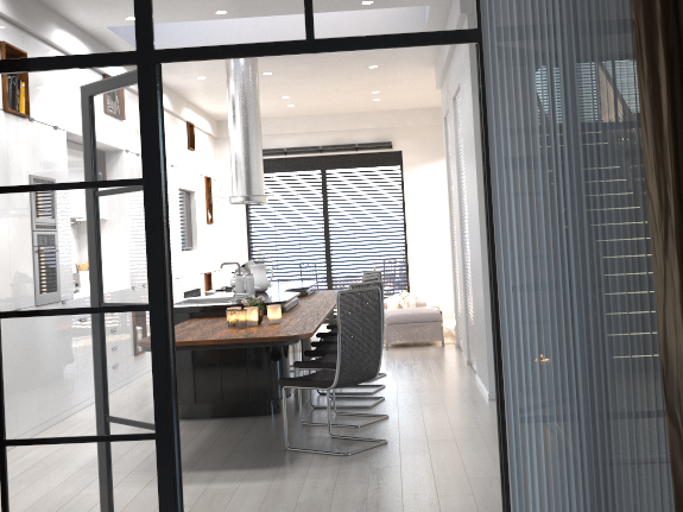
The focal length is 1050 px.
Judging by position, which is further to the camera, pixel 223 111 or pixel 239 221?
pixel 239 221

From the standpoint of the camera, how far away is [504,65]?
3948 millimetres

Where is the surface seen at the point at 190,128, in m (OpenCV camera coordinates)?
(-2.14, -1.81, 14.87)

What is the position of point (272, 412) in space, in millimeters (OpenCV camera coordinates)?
(-537, 1217, 8245)

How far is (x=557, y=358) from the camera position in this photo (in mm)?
3952

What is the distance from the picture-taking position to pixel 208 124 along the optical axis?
16.0 metres

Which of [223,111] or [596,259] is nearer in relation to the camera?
[596,259]

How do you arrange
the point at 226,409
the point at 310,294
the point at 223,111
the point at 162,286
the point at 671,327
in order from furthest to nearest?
the point at 223,111, the point at 310,294, the point at 226,409, the point at 162,286, the point at 671,327

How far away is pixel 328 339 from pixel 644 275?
225 inches

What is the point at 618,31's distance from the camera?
3.95 metres

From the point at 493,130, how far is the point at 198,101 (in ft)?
35.9

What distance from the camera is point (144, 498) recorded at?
4.31m

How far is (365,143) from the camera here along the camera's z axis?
1662cm

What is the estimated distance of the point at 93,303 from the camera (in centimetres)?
431

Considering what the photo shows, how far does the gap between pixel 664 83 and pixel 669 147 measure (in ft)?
0.77

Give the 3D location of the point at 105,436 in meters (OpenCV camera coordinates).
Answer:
(-0.96, 0.73, 4.31)

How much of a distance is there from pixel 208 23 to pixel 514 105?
1295mm

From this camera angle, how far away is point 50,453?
433cm

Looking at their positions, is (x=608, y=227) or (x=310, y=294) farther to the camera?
(x=310, y=294)

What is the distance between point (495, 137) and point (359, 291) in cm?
284

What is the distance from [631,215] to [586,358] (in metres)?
0.56

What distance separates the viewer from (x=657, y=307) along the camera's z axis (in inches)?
148

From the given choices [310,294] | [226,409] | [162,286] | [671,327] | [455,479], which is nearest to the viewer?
[671,327]
